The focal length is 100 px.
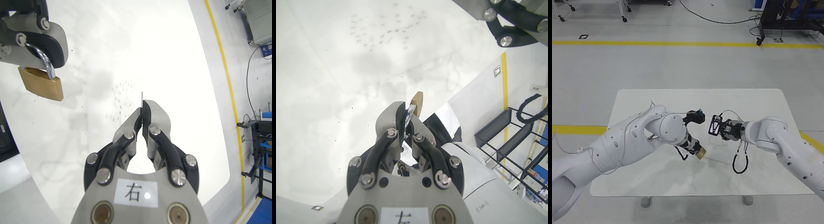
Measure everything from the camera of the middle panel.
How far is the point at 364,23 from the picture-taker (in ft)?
0.55

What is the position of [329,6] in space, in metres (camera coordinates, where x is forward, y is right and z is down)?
(0.142, -0.125, -0.167)

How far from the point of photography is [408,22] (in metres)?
0.19

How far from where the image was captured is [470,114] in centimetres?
144.8

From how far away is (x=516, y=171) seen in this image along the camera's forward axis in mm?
2810

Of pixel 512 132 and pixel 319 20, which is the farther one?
pixel 512 132

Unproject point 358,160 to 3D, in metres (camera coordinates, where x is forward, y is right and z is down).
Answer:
(0.070, -0.035, 0.034)

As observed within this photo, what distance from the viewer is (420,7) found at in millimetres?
185

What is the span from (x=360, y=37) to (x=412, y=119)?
0.18m

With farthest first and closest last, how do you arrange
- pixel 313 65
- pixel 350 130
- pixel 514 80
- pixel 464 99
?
1. pixel 514 80
2. pixel 464 99
3. pixel 350 130
4. pixel 313 65

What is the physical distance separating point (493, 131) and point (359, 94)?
2267 millimetres

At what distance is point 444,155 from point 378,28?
0.743 feet

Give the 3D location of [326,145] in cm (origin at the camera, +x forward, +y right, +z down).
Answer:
(24.0, -20.0, 8.2)

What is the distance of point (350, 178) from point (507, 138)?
3301 millimetres

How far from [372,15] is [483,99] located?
5.478 ft

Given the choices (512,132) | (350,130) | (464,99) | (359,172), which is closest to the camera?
(359,172)

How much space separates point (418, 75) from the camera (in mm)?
251

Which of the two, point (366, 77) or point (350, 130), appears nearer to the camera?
point (366, 77)

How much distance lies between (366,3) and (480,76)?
1450 millimetres

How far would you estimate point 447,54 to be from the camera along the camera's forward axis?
0.25m

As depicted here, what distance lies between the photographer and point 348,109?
224 millimetres

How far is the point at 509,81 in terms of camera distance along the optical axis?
144.2cm

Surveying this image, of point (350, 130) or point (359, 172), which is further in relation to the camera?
point (350, 130)
